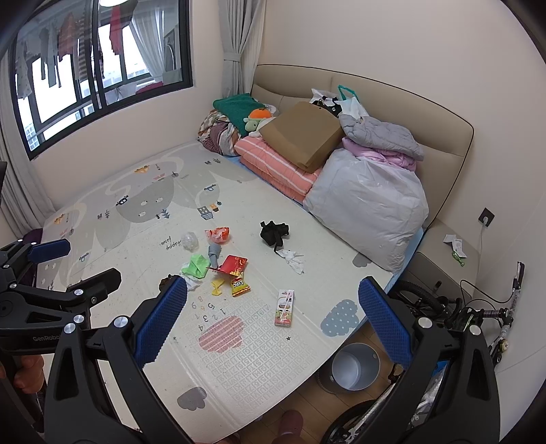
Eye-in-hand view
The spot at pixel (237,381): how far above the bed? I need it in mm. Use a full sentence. Relative to the bed, the height of the spot at pixel (237,381) is 0 millimetres.
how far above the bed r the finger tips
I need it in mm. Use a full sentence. To bring its tips level with the bed, the hand must descend 558 millimetres.
